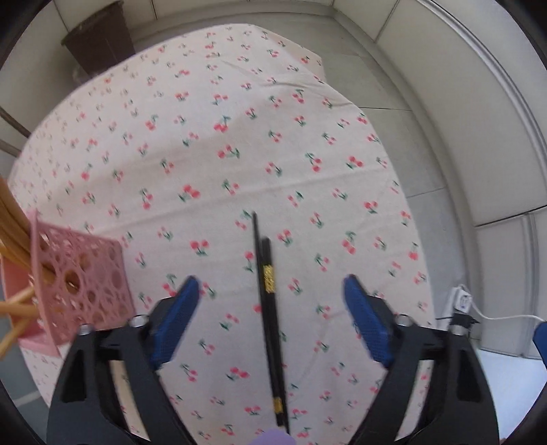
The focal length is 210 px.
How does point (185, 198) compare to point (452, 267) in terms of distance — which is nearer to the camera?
point (185, 198)

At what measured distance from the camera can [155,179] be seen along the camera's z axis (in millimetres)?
161

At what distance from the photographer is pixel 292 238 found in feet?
0.547

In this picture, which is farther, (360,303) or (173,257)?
(173,257)

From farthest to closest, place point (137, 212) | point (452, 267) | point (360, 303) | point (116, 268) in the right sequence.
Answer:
1. point (452, 267)
2. point (137, 212)
3. point (116, 268)
4. point (360, 303)

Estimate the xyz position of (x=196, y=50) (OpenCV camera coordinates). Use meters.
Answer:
(-0.101, -0.225, 0.192)

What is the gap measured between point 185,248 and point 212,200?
0.146 ft

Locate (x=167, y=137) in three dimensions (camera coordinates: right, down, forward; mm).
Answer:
(-97, -78, 164)

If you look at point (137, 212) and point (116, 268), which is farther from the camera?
point (137, 212)

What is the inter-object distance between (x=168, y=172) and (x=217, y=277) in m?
0.099

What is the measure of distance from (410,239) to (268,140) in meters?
0.167

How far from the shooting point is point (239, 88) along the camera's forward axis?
181 millimetres

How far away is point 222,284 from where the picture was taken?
155mm

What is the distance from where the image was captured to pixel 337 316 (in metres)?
0.158

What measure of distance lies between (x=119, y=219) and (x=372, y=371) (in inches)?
10.94

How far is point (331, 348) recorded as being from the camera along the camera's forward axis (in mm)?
152

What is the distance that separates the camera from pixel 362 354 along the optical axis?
0.503 ft

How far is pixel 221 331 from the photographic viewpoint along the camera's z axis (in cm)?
14.7

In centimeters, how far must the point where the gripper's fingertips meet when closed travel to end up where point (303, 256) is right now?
4.3

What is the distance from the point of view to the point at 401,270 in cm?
17.1

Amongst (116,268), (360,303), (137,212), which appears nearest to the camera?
(360,303)

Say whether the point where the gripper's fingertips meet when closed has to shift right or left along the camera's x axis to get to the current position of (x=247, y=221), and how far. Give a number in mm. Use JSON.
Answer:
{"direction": "left", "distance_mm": 21}

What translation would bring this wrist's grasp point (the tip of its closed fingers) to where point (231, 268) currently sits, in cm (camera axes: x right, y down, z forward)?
(-3.2, 0.0, 2.7)

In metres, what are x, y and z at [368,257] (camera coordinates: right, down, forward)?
(0.083, 0.030, 0.170)

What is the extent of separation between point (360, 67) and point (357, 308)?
2.769ft

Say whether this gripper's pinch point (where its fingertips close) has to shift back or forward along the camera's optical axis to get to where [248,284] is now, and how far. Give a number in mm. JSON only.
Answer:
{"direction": "forward", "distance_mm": 26}

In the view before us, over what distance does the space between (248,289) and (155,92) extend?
0.743 ft
